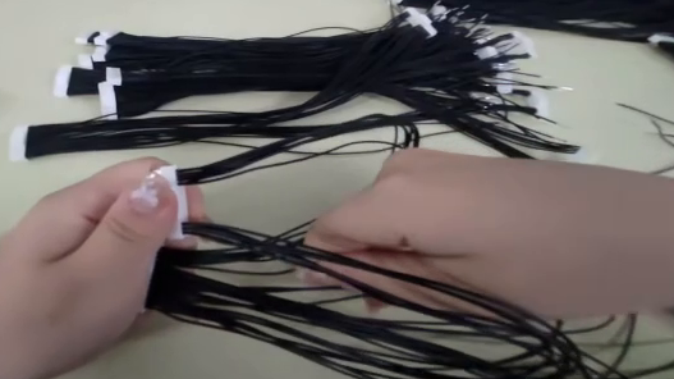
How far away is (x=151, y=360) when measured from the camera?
171 millimetres

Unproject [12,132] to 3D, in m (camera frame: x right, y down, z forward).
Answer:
(-0.191, -0.043, 0.209)

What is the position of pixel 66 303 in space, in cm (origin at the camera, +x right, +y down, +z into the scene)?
(-7.9, 4.6, 11.4)

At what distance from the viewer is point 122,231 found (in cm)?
12.1

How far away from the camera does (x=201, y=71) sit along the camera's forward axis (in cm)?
27.5

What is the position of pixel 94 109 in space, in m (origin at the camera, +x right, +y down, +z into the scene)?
(-0.153, -0.067, 0.235)

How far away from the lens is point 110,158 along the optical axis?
220 millimetres

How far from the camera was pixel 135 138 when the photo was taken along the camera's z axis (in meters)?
0.23

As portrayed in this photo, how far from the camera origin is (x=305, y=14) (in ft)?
1.20

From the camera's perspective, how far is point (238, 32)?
33.2cm

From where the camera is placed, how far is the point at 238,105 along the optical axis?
0.27 metres

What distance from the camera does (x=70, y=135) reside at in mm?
219
